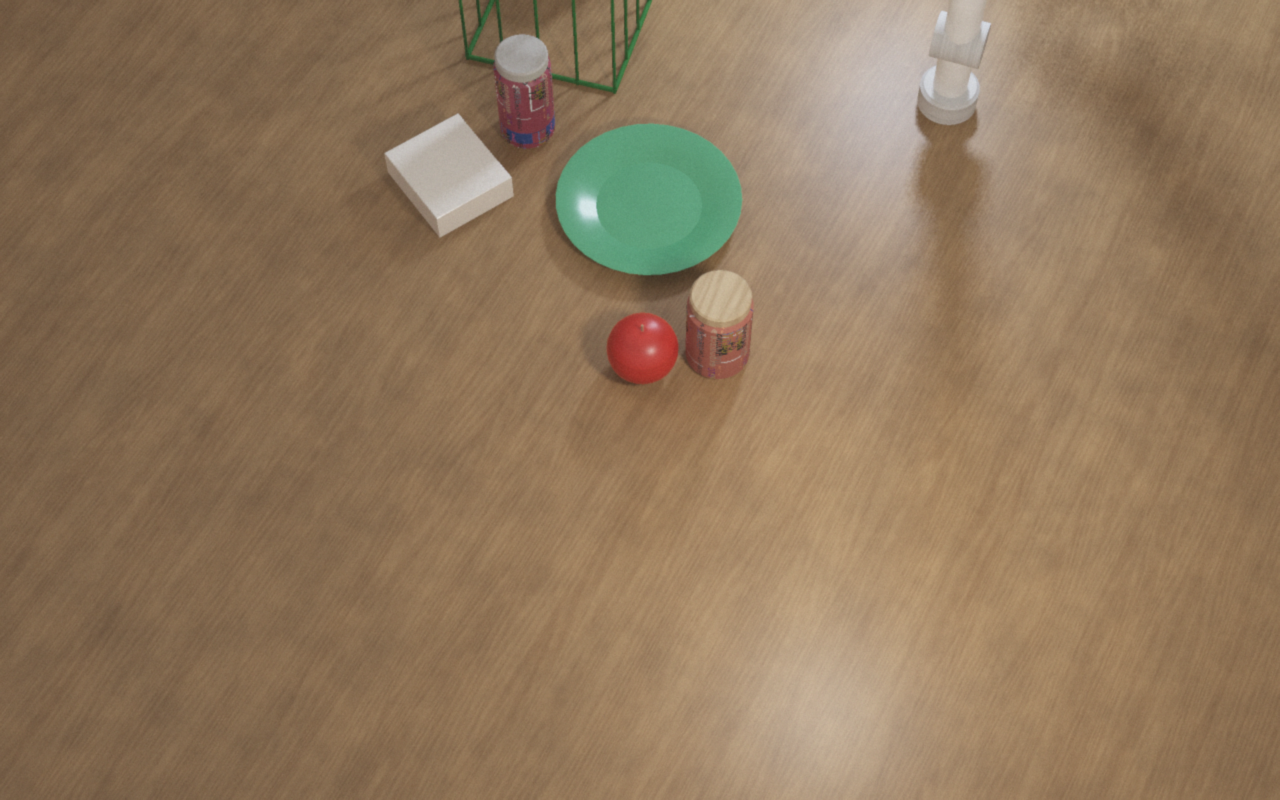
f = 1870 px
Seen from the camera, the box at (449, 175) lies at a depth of 2.1 meters.
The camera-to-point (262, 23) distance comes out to 2.2 meters.
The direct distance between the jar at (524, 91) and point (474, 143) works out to 0.1 meters.
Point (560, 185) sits 2.1 meters from the camera.
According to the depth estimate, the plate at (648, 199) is 2.1 meters from the camera.
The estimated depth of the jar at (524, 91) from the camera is 2.1 meters.
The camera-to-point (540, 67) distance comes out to 2.0 meters.
